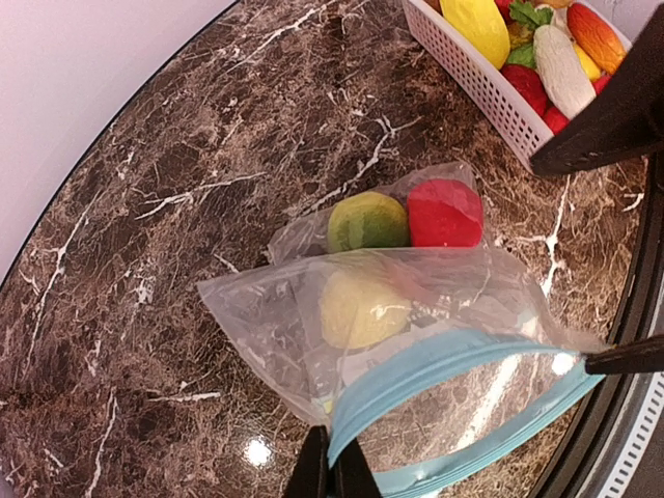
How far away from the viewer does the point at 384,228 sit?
282 mm

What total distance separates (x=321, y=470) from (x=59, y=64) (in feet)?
1.792

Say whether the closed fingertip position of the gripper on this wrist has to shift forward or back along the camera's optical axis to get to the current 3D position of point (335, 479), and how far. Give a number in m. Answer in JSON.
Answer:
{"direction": "back", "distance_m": 0.023}

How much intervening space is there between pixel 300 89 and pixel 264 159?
11.1 cm

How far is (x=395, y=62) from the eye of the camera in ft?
1.390

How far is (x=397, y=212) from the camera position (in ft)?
0.953

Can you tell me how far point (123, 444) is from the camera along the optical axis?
310 mm

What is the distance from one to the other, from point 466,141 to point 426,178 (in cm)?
12.5

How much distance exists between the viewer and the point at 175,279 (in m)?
0.361

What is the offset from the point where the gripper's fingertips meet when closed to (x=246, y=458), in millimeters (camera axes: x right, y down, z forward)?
(-76, 146, 206)

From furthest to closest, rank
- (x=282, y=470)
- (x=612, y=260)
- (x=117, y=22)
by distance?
(x=117, y=22), (x=612, y=260), (x=282, y=470)

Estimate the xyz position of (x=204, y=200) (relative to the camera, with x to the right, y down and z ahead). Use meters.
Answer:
(-0.134, -0.056, 0.387)

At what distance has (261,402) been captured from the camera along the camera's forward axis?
31.4 cm

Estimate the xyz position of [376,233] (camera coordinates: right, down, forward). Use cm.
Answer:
(4.2, -1.3, 28.2)

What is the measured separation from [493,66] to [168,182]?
0.381 m

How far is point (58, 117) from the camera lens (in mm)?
389

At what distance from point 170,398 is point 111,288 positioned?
0.148m

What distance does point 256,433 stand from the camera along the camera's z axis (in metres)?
0.305

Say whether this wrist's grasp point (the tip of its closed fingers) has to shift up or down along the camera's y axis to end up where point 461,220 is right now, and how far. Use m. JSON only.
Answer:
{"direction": "up", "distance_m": 0.078}

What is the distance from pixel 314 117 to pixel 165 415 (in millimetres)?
374

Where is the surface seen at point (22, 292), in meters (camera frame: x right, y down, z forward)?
(-0.432, 0.060, 0.382)

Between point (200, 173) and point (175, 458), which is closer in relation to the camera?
point (175, 458)

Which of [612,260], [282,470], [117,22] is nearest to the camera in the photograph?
[282,470]

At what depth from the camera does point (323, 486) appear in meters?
0.064

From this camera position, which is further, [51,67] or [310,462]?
[51,67]

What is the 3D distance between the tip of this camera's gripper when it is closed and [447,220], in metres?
0.219

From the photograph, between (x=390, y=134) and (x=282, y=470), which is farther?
(x=390, y=134)
